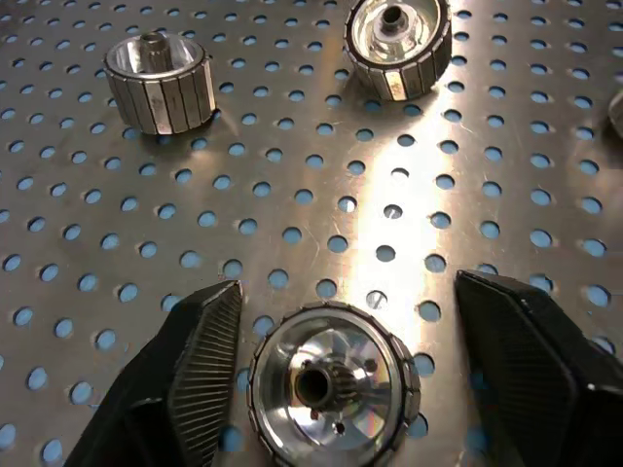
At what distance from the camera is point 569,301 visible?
104 millimetres

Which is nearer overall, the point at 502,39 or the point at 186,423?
the point at 186,423

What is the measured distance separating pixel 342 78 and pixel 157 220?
0.091m

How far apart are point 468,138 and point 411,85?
0.029 meters

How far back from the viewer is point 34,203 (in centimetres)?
14.0

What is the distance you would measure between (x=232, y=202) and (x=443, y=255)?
70 millimetres

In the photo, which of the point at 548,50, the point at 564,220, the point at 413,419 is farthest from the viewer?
the point at 548,50

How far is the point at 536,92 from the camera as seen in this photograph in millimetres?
139

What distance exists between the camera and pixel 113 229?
0.131 meters

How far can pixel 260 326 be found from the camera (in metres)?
0.110

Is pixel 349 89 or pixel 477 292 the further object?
pixel 349 89

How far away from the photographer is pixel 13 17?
20.2 cm

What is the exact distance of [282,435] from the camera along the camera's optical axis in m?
0.083

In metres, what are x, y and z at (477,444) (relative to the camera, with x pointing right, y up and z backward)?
(0.039, -0.050, -0.091)

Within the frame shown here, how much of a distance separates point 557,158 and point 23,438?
18.0 cm

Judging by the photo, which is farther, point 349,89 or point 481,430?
point 349,89

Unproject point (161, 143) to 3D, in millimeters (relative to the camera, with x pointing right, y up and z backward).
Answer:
(-59, 36, -148)

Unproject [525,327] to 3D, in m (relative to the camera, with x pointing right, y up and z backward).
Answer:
(0.040, -0.017, -0.071)

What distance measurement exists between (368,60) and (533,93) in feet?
0.206

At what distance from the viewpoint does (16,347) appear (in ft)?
0.378

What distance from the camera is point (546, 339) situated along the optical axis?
6.6cm

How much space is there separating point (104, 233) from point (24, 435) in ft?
0.205

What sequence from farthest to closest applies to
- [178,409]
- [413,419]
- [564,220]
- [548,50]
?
[548,50]
[564,220]
[413,419]
[178,409]
